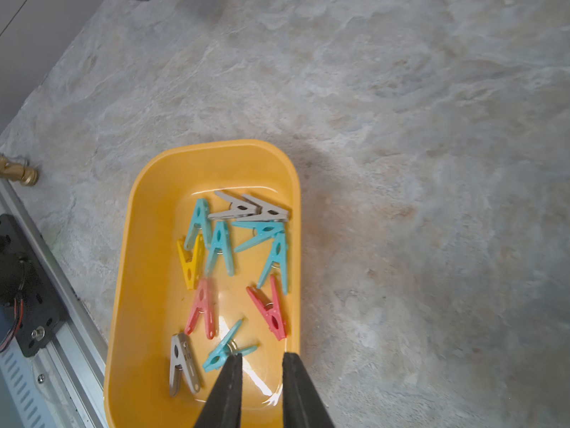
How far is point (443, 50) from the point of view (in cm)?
26.7

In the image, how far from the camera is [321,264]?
0.238 m

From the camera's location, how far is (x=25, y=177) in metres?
0.329

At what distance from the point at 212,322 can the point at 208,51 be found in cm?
32.9

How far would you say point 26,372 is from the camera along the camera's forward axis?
26.3 centimetres

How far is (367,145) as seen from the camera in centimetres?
25.8

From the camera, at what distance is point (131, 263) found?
0.694 ft

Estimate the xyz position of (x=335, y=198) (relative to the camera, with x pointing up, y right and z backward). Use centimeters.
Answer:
(1.3, 5.0, -25.1)

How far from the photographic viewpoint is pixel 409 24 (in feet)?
0.923

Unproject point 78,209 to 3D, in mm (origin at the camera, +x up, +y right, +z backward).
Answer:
(6, -291, -311)

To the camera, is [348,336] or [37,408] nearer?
[348,336]

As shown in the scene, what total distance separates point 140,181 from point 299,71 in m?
0.217

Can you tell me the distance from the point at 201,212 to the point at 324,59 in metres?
0.219

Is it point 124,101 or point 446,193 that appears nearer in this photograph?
point 446,193

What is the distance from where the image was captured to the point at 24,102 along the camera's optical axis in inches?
15.31

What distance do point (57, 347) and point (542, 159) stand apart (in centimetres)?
54.2

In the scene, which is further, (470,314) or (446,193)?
(446,193)
